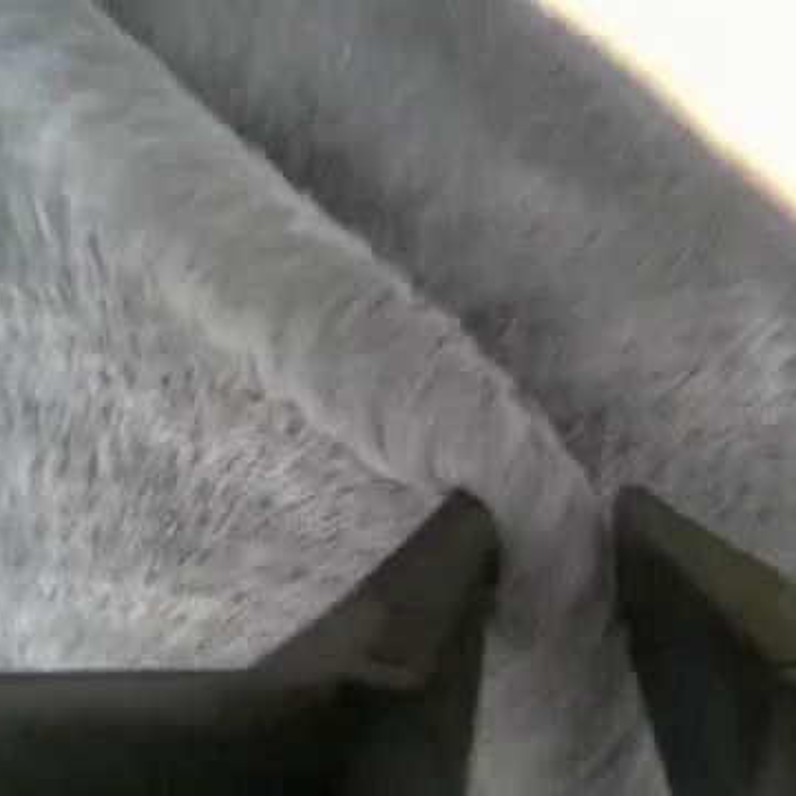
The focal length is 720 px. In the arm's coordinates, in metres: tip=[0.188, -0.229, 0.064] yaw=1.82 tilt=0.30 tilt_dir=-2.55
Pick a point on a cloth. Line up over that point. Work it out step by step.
Cloth: pixel (246, 319)
Going straight down, the gripper lands at: (561, 522)
Offset right in the image ~ -0.048 m
Offset up in the image ~ 0.030 m
Image right, in the arm's axes = (cos(yaw), sin(yaw)) = (cos(1.82), sin(1.82)) = (-0.247, 0.969)
Image up, in the arm's axes = (-sin(yaw), cos(yaw)) = (-0.969, -0.247)
Move = offset right * image right + offset up * image up = -0.048 * (-0.247, 0.969) + 0.030 * (-0.969, -0.247) = (-0.017, -0.054) m
Goal = tip + move = (0.188, -0.229) + (-0.017, -0.054) = (0.171, -0.283) m
Distance to move = sqrt((-0.017)**2 + (-0.054)**2) = 0.057 m
Lined up before the move (within 0.02 m)? 0.057 >= 0.02, so no
